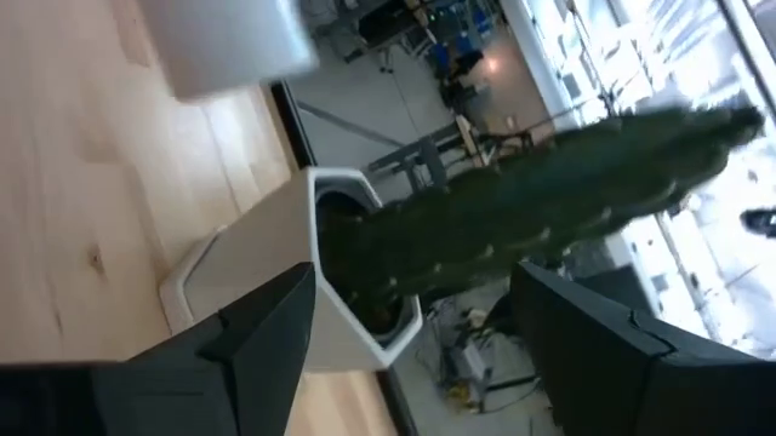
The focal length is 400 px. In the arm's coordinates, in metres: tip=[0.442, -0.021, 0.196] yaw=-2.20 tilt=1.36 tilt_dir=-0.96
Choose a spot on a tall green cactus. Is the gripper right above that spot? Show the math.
Tall green cactus: at (615, 168)
Where the gripper would land: (40, 431)
Offset right in the image ≈ 0.088 m
Offset up in the image ≈ 0.099 m
Image right, in the arm's axes = (cos(yaw), sin(yaw)) = (cos(-2.20), sin(-2.20)) = (-0.589, -0.808)
Image up, in the arm's axes = (-sin(yaw), cos(yaw)) = (0.808, -0.589)
Move = offset right · image right + offset up · image up = 0.088 · (-0.589, -0.808) + 0.099 · (0.808, -0.589) = (0.028, -0.129) m
Target = tip + move = (0.442, -0.021) + (0.028, -0.129) = (0.470, -0.150) m
Distance to move = √(0.028² + (-0.129)²) = 0.132 m
Lined up (within 0.02 m)? 0.132 ≥ 0.02, so no
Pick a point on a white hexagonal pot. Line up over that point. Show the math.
White hexagonal pot: at (268, 241)
Where the gripper would land: (40, 431)
Offset right in the image ≈ 0.026 m
Offset up in the image ≈ 0.095 m
Image right, in the arm's axes = (cos(yaw), sin(yaw)) = (cos(-2.20), sin(-2.20)) = (-0.589, -0.808)
Image up, in the arm's axes = (-sin(yaw), cos(yaw)) = (0.808, -0.589)
Move = offset right · image right + offset up · image up = 0.026 · (-0.589, -0.808) + 0.095 · (0.808, -0.589) = (0.061, -0.077) m
Target = tip + move = (0.442, -0.021) + (0.061, -0.077) = (0.503, -0.098) m
Distance to move = √(0.061² + (-0.077)²) = 0.098 m
Already lined up (within 0.02 m)? 0.098 ≥ 0.02, so no
